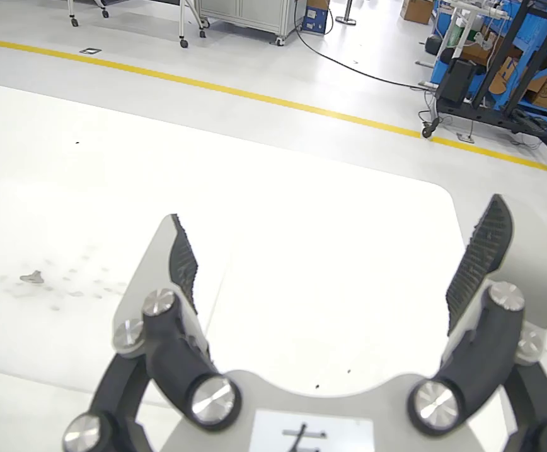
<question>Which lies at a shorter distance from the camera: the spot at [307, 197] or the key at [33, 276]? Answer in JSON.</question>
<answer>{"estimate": "key at [33, 276]"}</answer>
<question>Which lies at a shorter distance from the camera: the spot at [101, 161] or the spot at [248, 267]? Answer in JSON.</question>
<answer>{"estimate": "spot at [248, 267]"}</answer>
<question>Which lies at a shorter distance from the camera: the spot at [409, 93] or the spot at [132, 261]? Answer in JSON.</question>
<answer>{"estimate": "spot at [132, 261]"}</answer>
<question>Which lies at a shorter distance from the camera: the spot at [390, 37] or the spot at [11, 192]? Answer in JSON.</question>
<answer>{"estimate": "spot at [11, 192]"}</answer>
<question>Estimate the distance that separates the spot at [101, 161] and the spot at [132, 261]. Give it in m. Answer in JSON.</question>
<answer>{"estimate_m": 0.185}</answer>
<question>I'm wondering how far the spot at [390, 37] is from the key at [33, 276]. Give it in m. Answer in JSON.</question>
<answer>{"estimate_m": 4.673}</answer>
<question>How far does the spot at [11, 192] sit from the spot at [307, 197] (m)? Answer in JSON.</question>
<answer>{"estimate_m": 0.380}</answer>
